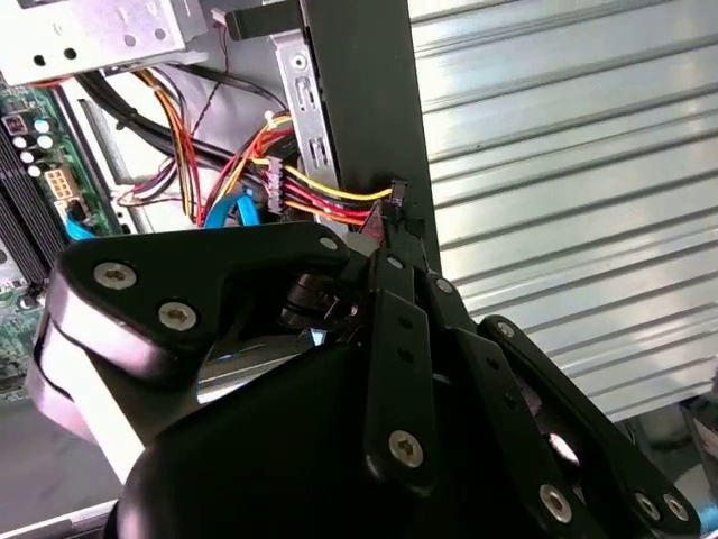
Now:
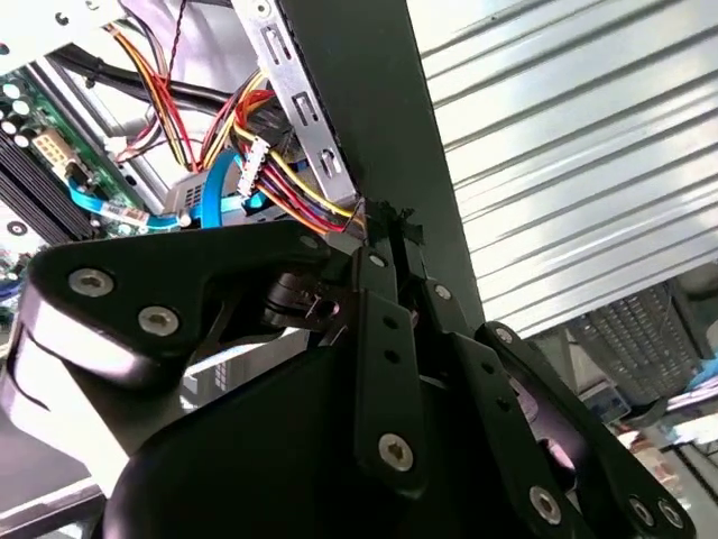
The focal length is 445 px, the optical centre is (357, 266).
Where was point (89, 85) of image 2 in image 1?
[118, 128]
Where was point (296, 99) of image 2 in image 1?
[312, 143]
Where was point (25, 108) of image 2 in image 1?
[48, 143]
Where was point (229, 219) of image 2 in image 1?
hidden
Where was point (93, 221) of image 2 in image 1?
hidden
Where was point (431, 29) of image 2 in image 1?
hidden
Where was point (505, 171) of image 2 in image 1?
[480, 281]
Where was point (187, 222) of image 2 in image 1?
hidden
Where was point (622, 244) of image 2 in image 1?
[587, 371]
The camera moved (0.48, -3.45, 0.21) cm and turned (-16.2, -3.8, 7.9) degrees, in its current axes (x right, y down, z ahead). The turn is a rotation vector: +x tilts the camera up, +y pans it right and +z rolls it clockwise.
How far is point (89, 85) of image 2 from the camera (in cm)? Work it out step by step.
Same point in image 1: (118, 128)
Lens distortion: small
With the camera's turn undone = (118, 128) rotated by (16.2, 3.8, -7.9) degrees = (100, 19)
Shift in y = 19 - 85 = -66 px
Pixels from centre = 19 - 266 = -247 px
Depth = (focal length × move down - pixels from centre × move ahead) / shift = (445 × (-3.45) - (-247) × 0.21) / (-66) = (-1535.25 - (-51.87)) / (-66) = -1483.38 / (-66) = 22.5 cm
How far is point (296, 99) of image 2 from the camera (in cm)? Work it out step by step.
Same point in image 1: (312, 143)
Lens distortion: small
With the camera's turn undone = (312, 143) rotated by (16.2, 3.8, -7.9) degrees = (310, 0)
Shift in y = 0 - 99 = -99 px
Pixels from centre = 0 - 266 = -266 px
Depth = (focal length × move down - pixels from centre × move ahead) / shift = (445 × (-3.45) - (-266) × 0.21) / (-99) = (-1535.25 - (-55.86)) / (-99) = -1479.39 / (-99) = 14.9 cm
